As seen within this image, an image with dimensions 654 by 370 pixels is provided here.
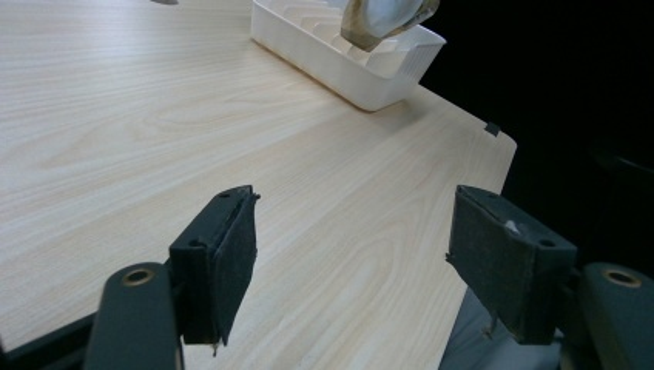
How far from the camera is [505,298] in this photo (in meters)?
0.08

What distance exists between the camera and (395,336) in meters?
0.19

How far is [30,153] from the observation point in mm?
200

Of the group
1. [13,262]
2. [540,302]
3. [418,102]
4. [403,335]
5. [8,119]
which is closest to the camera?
[540,302]

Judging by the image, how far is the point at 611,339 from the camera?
51 mm

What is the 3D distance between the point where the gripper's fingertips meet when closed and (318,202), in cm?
14.3

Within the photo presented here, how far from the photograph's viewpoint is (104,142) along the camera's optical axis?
226 mm

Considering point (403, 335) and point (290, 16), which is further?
point (290, 16)

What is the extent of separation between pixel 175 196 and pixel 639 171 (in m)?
0.43

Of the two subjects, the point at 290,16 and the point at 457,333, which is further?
the point at 290,16

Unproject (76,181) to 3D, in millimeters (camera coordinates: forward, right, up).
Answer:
(196, -148, 2)

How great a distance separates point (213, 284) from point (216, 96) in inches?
11.27

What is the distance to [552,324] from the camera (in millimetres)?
71

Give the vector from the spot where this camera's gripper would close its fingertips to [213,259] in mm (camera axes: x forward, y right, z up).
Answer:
(-46, -33, -8)

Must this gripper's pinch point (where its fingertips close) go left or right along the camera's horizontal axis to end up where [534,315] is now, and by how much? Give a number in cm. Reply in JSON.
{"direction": "right", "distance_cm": 3.4}

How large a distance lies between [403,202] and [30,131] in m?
0.27

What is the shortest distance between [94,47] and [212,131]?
15.8 centimetres

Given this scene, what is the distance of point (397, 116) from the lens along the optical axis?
433 millimetres

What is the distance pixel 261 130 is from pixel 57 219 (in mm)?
167

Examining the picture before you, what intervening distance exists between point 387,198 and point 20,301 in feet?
0.79

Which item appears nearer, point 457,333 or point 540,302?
point 540,302

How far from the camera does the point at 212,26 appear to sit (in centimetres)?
45.3

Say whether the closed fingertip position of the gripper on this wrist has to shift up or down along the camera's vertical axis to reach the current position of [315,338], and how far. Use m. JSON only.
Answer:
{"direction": "down", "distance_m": 0.072}

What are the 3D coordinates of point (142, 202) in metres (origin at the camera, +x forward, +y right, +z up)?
(0.201, -0.111, -0.010)

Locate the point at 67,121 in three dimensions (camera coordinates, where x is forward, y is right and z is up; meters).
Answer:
(0.230, -0.180, 0.045)

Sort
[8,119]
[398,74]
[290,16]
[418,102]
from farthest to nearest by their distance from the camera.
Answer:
[418,102] → [290,16] → [398,74] → [8,119]

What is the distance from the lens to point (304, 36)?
396 millimetres
